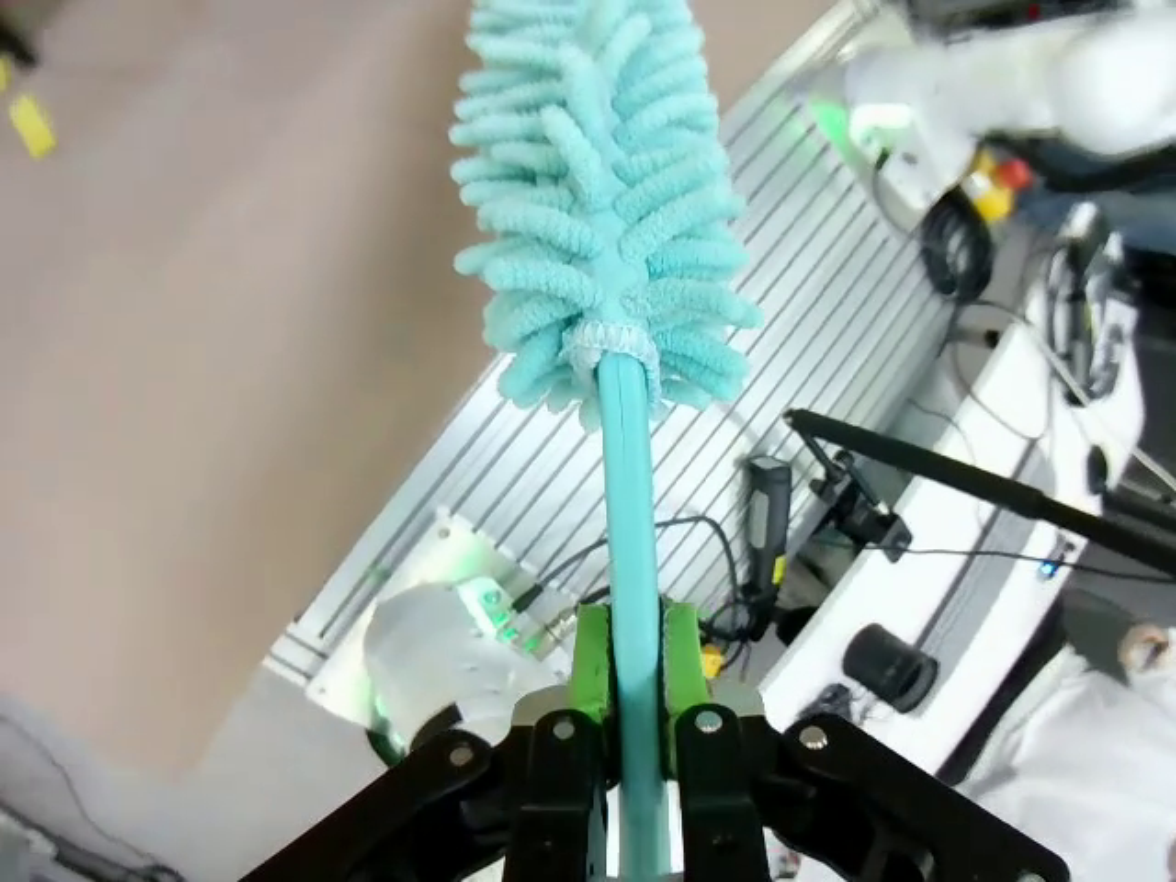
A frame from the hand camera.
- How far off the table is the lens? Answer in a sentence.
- The lens's height over the table is 0.595 m.
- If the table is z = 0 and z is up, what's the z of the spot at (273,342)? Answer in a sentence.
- Relative to the table, the height of the spot at (273,342) is 0.147 m.
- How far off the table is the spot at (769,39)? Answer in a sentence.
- Relative to the table, the height of the spot at (769,39) is 0.148 m.
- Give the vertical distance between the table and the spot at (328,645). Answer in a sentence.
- Measured up from the table, the spot at (328,645) is at 0.000 m.
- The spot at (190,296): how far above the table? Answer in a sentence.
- The spot at (190,296) is 0.149 m above the table.
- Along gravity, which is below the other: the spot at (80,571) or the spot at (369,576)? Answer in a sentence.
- Of the spot at (80,571) and the spot at (369,576), the spot at (369,576) is lower.
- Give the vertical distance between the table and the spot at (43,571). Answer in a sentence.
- Relative to the table, the height of the spot at (43,571) is 0.147 m.
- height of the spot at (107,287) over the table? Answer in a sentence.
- Measured up from the table, the spot at (107,287) is at 0.149 m.
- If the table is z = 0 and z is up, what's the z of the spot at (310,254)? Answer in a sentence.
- The spot at (310,254) is 0.148 m above the table.
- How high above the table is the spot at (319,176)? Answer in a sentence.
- Relative to the table, the height of the spot at (319,176) is 0.149 m.
